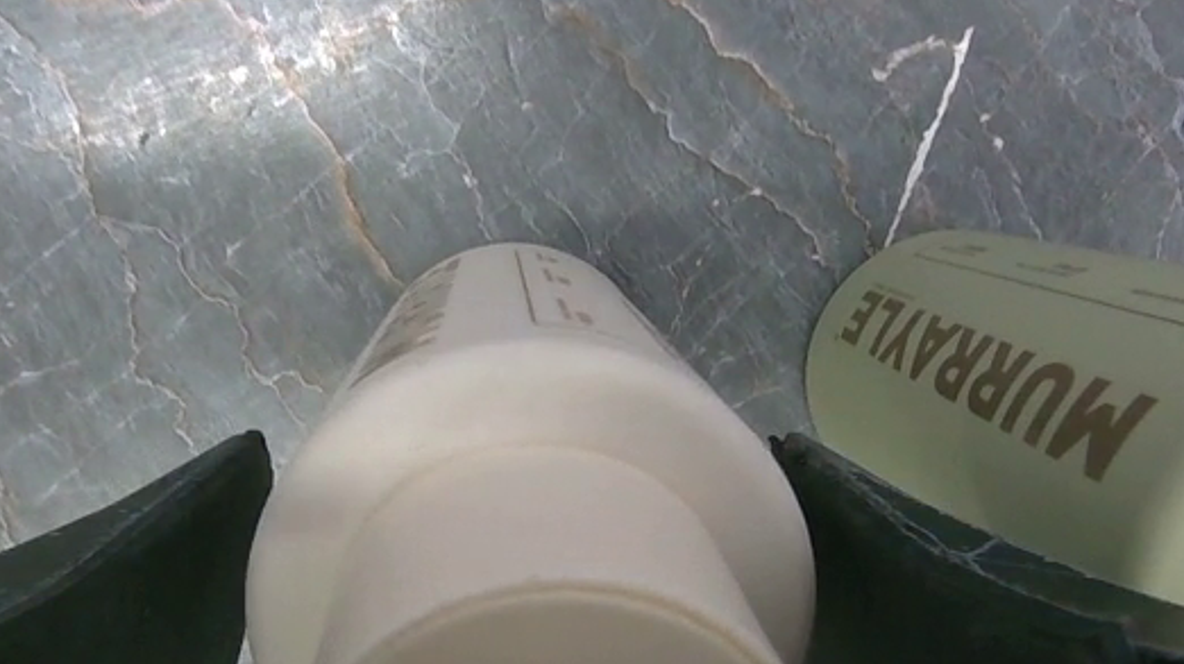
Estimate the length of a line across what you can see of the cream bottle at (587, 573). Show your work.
Physical span ≈ 6.8 cm
Opposite edges: (248, 573), (813, 573)
Apparent span = 813 - 248 = 565 px
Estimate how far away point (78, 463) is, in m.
0.225
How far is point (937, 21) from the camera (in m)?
0.208
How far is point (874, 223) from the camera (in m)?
0.218
